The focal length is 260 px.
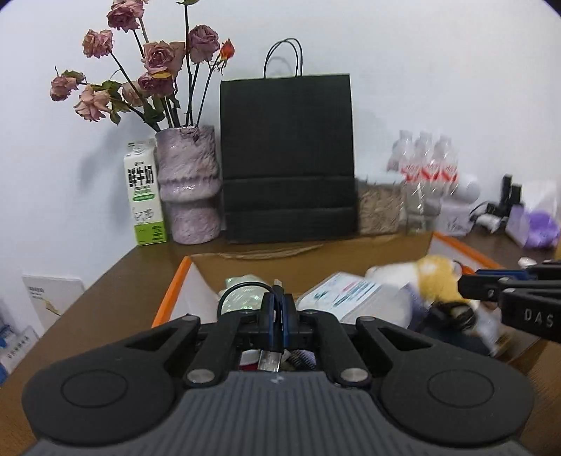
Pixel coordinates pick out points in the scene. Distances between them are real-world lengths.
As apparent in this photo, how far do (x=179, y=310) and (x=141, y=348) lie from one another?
14.7 cm

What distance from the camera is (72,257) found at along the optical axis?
0.679 m

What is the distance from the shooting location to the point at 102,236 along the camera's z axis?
65.4 cm

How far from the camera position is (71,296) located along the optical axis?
723 millimetres

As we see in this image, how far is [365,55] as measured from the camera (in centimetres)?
50.1

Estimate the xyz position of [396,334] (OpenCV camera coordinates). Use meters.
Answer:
(0.041, 0.034, 0.080)

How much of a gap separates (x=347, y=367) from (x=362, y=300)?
13.9cm

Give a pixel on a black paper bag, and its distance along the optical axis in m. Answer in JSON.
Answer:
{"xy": [286, 158], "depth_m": 0.483}

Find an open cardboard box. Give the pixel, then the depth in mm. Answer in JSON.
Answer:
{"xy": [316, 253], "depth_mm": 312}

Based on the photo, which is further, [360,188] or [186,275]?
[360,188]

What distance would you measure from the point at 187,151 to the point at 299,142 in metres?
0.215

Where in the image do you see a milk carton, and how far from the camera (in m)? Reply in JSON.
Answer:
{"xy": [144, 193], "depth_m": 0.514}

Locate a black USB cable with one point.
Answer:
(270,361)

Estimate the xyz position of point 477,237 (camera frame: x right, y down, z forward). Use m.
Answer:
(0.451, 0.007, 0.469)

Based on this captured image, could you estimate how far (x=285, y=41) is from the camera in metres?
0.463

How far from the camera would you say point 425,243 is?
0.328 m

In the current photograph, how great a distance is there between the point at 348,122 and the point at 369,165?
0.174m

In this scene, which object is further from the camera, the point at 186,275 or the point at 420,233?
the point at 420,233

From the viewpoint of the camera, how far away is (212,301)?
29.3 centimetres

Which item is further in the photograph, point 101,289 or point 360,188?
point 360,188

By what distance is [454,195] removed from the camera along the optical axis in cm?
55.7
